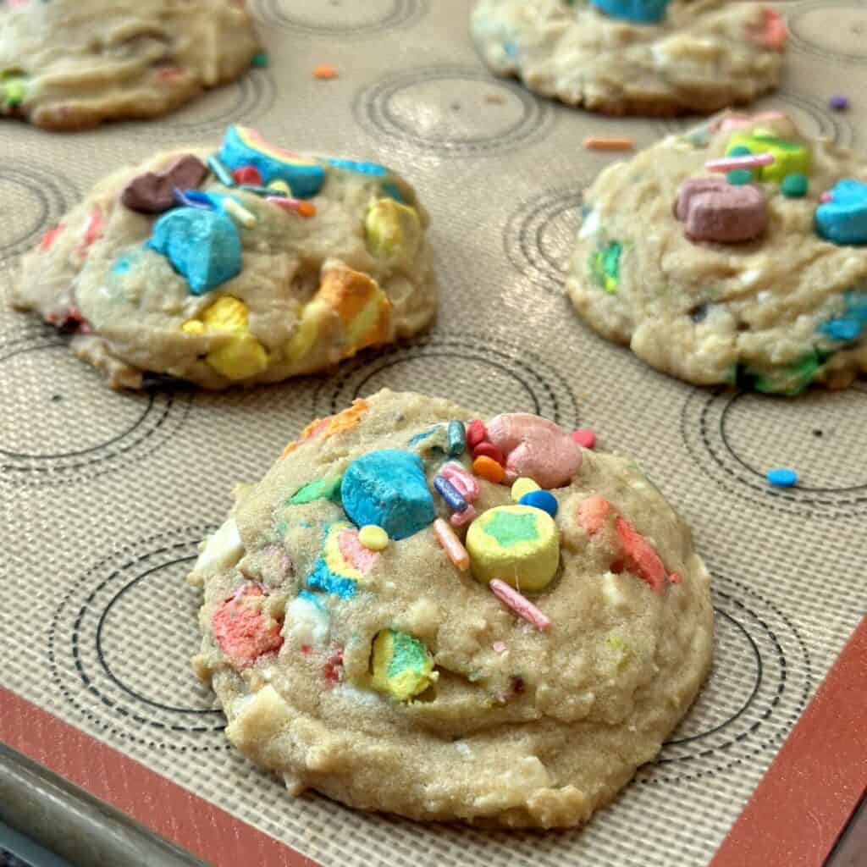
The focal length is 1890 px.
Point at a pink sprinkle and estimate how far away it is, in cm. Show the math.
Position in the image: (739, 162)
Edge pixels: (705, 167), (775, 157)
Apparent span = √((775 - 705)² + (167 - 157)²) = 71 px
Physical span ≈ 1.2 cm
Distance from the camera = focal length · physical span / apparent span = 1890 · 1.2 / 71 = 31.9 cm
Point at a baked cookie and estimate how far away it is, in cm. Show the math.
Position in the image: (455, 616)
Edge pixels: (190, 577), (710, 647)
Apparent span = √((710 - 190)² + (647 - 577)²) = 525 px
Physical span ≈ 7.2 cm
Distance from the camera = focal length · physical span / apparent span = 1890 · 7.2 / 525 = 25.9 cm
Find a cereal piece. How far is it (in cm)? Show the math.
Position in the image: (514, 546)
Edge pixels: (466, 536), (559, 556)
Apparent span = √((559 - 466)² + (556 - 536)²) = 95 px
Physical span ≈ 1.3 cm
Distance from the camera = focal length · physical span / apparent span = 1890 · 1.3 / 95 = 25.9 cm
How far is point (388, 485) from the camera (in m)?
0.26
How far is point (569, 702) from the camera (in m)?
0.25
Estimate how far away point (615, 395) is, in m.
0.32
